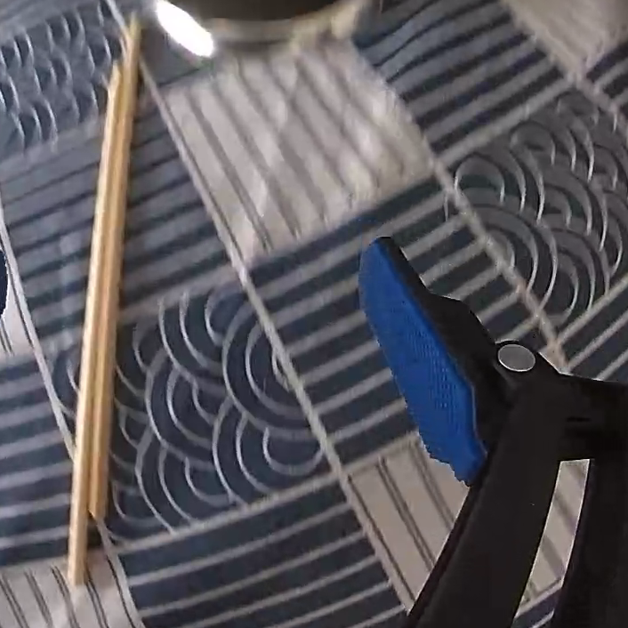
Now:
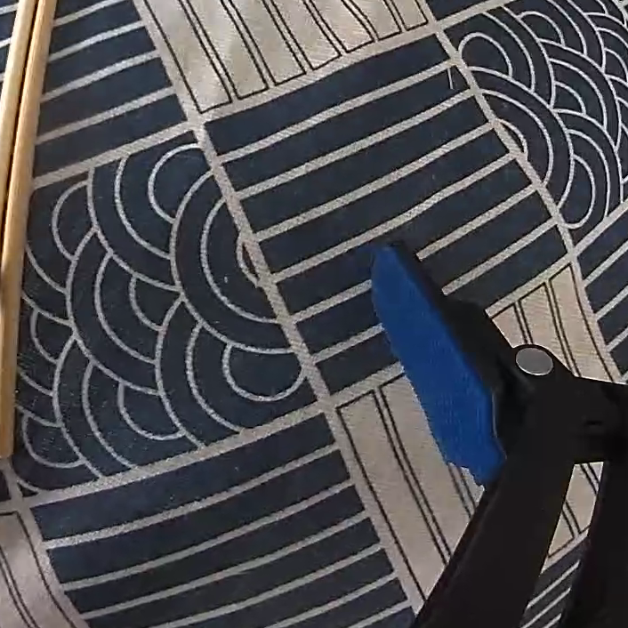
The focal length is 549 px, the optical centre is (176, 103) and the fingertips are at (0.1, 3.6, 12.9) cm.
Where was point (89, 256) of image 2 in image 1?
[162, 370]
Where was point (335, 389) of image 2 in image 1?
[347, 460]
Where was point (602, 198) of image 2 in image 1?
[586, 292]
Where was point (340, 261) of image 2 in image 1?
[353, 368]
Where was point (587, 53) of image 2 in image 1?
[575, 162]
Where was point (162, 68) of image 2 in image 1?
[212, 225]
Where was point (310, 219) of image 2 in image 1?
[330, 336]
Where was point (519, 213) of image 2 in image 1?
[504, 316]
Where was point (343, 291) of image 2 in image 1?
[354, 386]
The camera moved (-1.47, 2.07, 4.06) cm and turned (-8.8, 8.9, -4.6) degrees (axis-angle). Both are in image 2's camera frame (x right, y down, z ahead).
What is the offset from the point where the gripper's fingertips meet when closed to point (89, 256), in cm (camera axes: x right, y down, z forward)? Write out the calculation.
Match in image 1: (162, 370)
Lens distortion: large, but it mostly cancels out here
Without the rotation = (162, 370) rotated by (8.8, -8.9, 4.6) degrees = (62, 271)
Disparity in x = 62 - 89 = -27 px
Pixels from centre = 62 - 176 = -114 px
Depth = (focal length * move right - pixels from centre * move ahead) / disparity = (549 * (-1.47) - (-114) * 4.06) / (-27) = (-807.03 - (-462.84)) / (-27) = -344.19 / (-27) = 12.7 cm
Right of the camera ≈ -2.1 cm
Down from the camera ≈ 3.7 cm
From the fingertips = (right, down, depth) - fingertips = (-2.1, 3.7, 12.7) - (0.1, 3.6, 12.9) = (-2.2, 0.1, -0.2) cm
If I closed now, would that point be between the fingertips? maybe
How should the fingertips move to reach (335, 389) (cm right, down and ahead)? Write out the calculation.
Match in image 1: (347, 460)
Lens distortion: too large to triangulate
Estimated depth ≈ 10.6 cm
Right of the camera ≈ 3.5 cm
Down from the camera ≈ 6.3 cm
From the fingertips = (right, down, depth) - fingertips = (3.5, 6.3, 10.6) - (0.1, 3.6, 12.9) = (3.4, 2.7, -2.3) cm
If I closed now, would that point be between the fingertips? no
